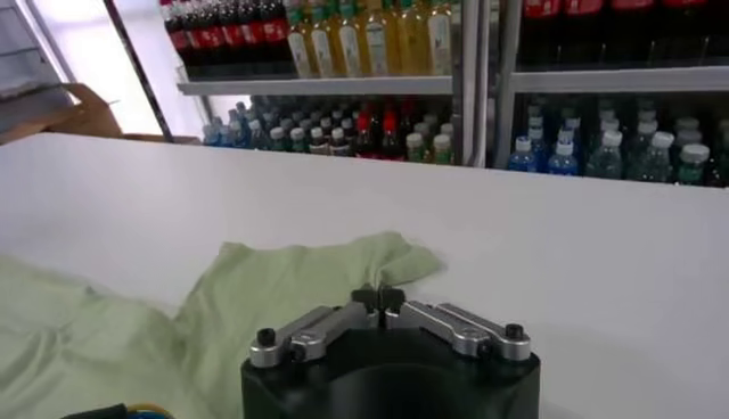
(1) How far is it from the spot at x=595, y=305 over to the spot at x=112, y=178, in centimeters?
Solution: That's roughly 51.0 cm.
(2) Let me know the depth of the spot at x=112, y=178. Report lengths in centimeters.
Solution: Close to 45.4 cm.
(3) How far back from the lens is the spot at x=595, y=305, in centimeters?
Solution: It's about 20.6 cm away.
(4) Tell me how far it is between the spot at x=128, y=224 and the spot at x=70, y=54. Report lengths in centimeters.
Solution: Approximately 283.5 cm.
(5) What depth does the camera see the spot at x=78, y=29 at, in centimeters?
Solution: 223.5 cm from the camera.
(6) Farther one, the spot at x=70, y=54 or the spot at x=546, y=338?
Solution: Looks like the spot at x=70, y=54.
